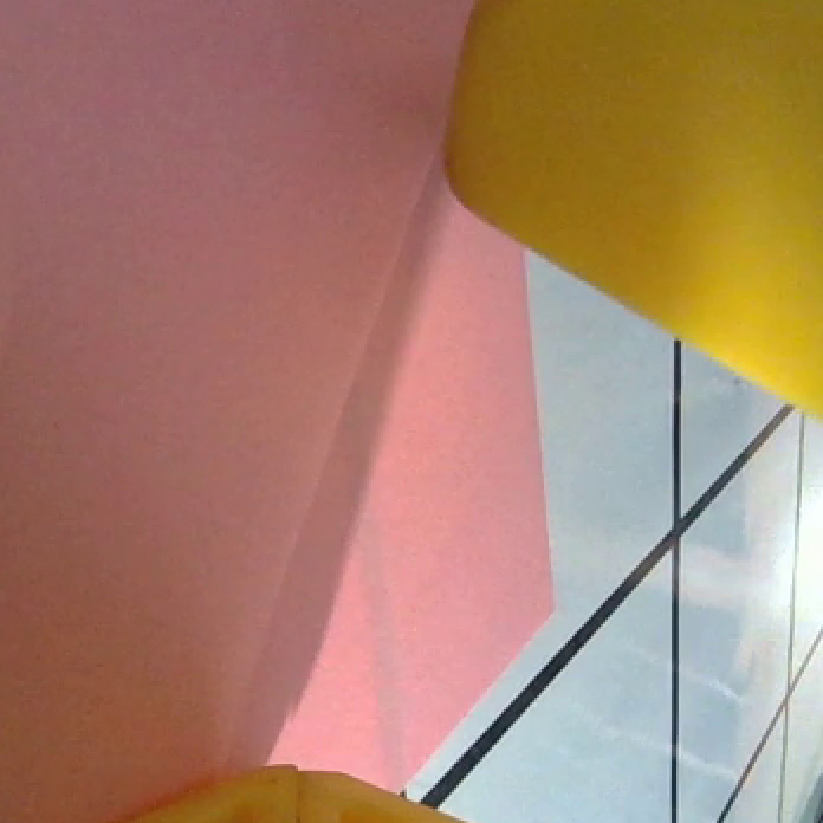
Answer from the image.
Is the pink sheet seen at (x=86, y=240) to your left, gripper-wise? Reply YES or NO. YES
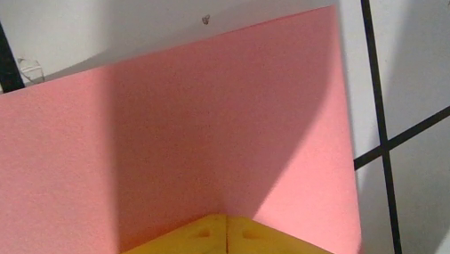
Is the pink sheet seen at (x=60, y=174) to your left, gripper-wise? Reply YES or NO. YES
